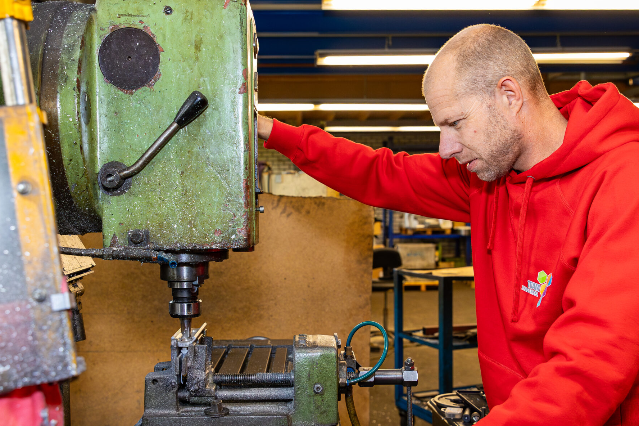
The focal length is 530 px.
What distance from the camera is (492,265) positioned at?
1.12m

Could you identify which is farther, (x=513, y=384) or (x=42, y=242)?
(x=513, y=384)

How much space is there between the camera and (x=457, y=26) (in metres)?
4.17

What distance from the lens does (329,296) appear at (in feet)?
6.90

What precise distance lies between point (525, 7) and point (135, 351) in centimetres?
254

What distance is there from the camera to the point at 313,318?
209 centimetres

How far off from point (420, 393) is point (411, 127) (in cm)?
411

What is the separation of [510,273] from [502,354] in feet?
0.55

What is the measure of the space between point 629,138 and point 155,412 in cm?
93

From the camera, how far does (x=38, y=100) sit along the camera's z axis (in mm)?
779

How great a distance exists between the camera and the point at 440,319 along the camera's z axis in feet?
8.30

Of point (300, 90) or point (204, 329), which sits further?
point (300, 90)

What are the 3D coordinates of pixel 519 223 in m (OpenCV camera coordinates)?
(0.38, 0.02, 1.03)

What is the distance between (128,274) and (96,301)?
0.17 meters

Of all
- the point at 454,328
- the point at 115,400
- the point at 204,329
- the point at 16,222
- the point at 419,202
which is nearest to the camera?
the point at 16,222

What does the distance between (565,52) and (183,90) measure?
366 cm

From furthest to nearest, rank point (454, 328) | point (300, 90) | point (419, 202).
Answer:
1. point (300, 90)
2. point (454, 328)
3. point (419, 202)

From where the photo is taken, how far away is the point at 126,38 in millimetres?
786

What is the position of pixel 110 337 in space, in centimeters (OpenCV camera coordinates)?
(-80, 48, 200)

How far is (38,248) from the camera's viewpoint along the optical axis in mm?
457

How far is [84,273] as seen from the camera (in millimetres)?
1224

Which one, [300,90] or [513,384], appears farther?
[300,90]

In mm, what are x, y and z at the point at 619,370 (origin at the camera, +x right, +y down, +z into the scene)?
(417, 218, 732)
